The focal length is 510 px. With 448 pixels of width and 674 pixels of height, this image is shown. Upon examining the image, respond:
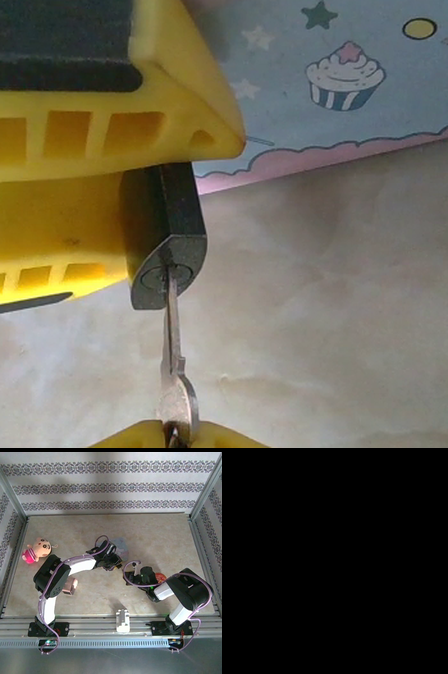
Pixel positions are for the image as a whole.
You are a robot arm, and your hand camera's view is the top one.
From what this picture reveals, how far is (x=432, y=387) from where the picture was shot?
0.109 metres

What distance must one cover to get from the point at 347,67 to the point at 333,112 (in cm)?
1.3

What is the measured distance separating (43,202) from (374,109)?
82mm

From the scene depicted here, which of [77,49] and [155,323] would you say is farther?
[155,323]

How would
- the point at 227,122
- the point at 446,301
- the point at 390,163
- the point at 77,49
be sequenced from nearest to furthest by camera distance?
the point at 77,49
the point at 227,122
the point at 446,301
the point at 390,163

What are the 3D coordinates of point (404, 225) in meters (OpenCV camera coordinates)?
(0.045, 0.001, 0.132)

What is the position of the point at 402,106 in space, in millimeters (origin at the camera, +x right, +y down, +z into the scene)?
(42, -28, 127)

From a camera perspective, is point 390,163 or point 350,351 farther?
point 390,163

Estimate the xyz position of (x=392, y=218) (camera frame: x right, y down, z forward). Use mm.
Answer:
(43, -1, 135)

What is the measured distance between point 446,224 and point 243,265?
0.054m

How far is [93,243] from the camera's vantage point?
0.109 m

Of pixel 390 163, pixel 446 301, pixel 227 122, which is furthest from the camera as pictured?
pixel 390 163

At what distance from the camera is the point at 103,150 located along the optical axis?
0.085 m

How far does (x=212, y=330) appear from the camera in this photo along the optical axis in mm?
142

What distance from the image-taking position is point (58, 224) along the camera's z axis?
10.6 centimetres

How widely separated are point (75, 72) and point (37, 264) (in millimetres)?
48

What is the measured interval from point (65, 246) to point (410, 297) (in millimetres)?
80

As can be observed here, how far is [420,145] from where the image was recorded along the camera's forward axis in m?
0.143

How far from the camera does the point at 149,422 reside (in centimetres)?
8.6

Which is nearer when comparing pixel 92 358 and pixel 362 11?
pixel 362 11

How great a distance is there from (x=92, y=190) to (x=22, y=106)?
43mm

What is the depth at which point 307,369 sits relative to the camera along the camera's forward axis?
124mm

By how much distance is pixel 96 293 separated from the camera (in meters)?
0.173
